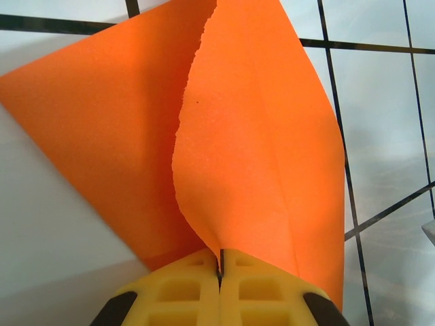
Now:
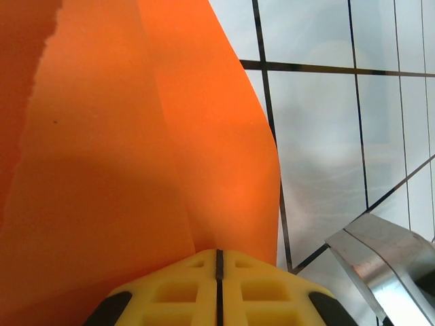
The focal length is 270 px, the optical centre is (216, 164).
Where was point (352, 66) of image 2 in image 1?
[407, 45]
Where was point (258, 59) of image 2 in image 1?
[322, 40]
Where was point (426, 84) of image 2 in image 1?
out of view
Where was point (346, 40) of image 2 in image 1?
[400, 22]
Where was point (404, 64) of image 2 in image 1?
out of view
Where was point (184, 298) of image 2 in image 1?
on the gripper
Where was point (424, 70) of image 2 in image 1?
out of view
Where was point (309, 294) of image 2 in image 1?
on the gripper
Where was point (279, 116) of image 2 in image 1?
[341, 89]
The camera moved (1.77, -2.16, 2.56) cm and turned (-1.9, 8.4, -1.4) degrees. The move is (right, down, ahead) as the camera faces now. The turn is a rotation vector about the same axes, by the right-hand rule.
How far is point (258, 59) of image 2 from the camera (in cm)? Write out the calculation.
In image 1: (322, 40)
Lens distortion: small
Without the rotation = (322, 40) rotated by (1.9, -8.4, 1.4) degrees = (283, 37)
Shift in x = 283 − 258 = 25 px
Pixels from centre = 283 − 216 = 67 px
Depth = (focal length × move right − pixels from centre × move ahead) / shift = (270 × 1.77 − 67 × 2.56) / 25 = (477.9 − 171.52) / 25 = 306.38 / 25 = 12.3 cm
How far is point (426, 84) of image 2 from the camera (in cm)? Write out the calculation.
In image 1: out of view, so can't triangulate
Depth by eye ≈ 31.5 cm
